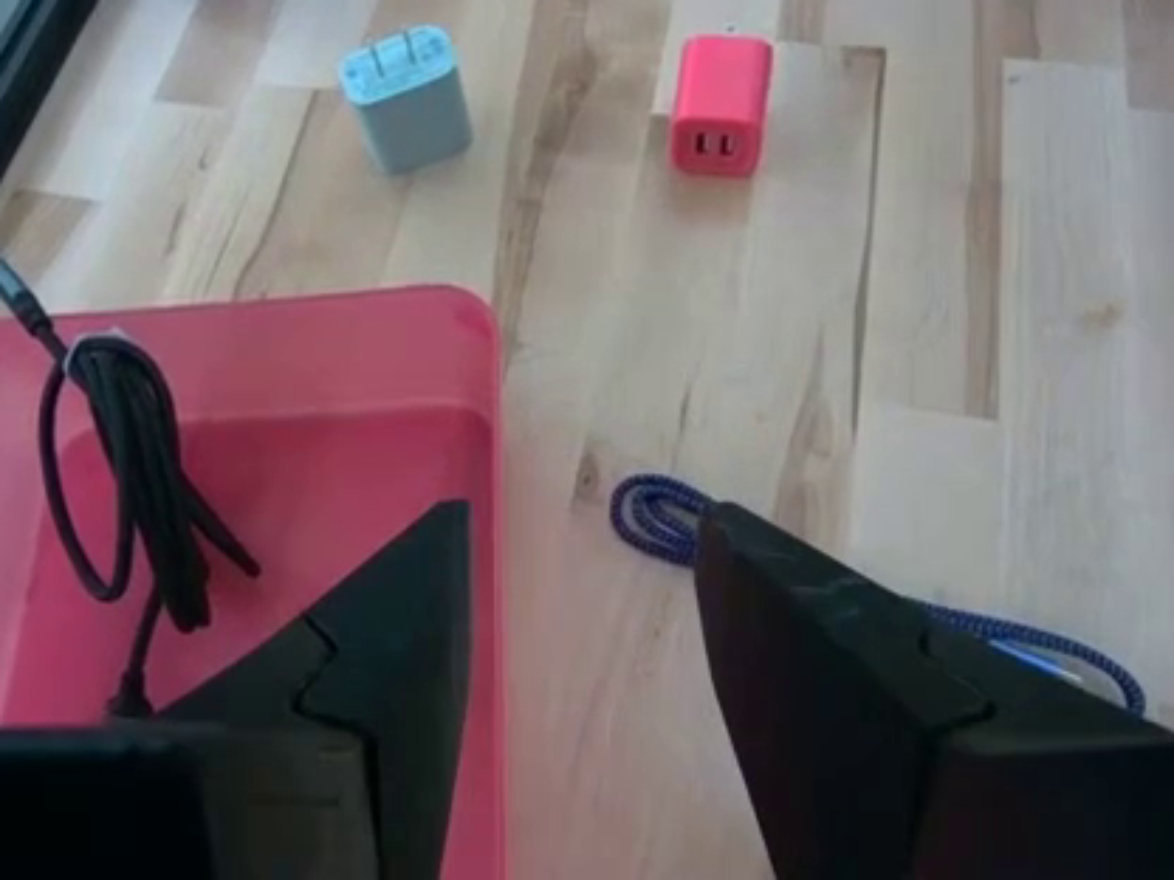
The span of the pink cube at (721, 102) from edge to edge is 31 mm.
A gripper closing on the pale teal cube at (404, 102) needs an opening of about 40 mm.
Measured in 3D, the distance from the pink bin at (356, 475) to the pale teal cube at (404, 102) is 138 mm.
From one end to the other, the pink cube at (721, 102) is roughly 51 mm.
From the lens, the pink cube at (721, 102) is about 321 mm away.
